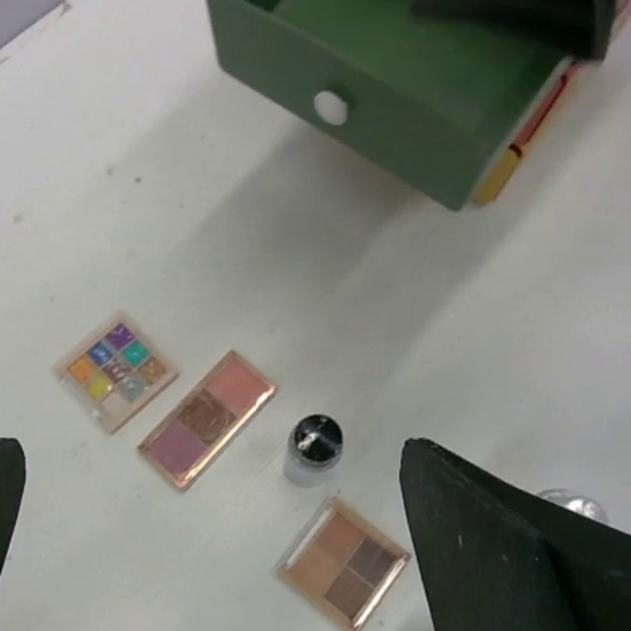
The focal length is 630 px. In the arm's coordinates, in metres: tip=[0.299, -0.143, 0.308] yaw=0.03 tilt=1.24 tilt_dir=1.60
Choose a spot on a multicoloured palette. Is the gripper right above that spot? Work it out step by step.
Multicoloured palette: pixel (118, 372)
Where the gripper would land: (239, 560)
Offset right in the picture ≈ -0.091 m
Offset up in the picture ≈ 0.140 m
Picture right, in the arm's axes = (cos(yaw), sin(yaw)) = (cos(0.03), sin(0.03)) = (1.000, 0.030)
Picture up, in the arm's axes = (-sin(yaw), cos(yaw)) = (-0.030, 1.000)
Move = offset right · picture right + offset up · picture up = -0.091 · (1.000, 0.030) + 0.140 · (-0.030, 1.000) = (-0.095, 0.137) m
Goal = tip + move = (0.299, -0.143) + (-0.095, 0.137) = (0.204, -0.006) m
Distance to move = √((-0.095)² + 0.137²) = 0.167 m
Lined up (within 0.02 m)? 0.167 ≥ 0.02, so no
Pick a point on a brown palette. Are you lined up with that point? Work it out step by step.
Brown palette: pixel (343, 565)
Where the gripper would land: (239, 560)
Offset right in the picture ≈ 0.072 m
Offset up in the picture ≈ -0.005 m
Picture right, in the arm's axes = (cos(yaw), sin(yaw)) = (cos(0.03), sin(0.03)) = (1.000, 0.030)
Picture up, in the arm's axes = (-sin(yaw), cos(yaw)) = (-0.030, 1.000)
Move = offset right · picture right + offset up · picture up = 0.072 · (1.000, 0.030) + (-0.005) · (-0.030, 1.000) = (0.072, -0.003) m
Goal = tip + move = (0.299, -0.143) + (0.072, -0.003) = (0.371, -0.146) m
Distance to move = √(0.072² + (-0.003)²) = 0.072 m
Lined up (within 0.02 m)? 0.072 ≥ 0.02, so no
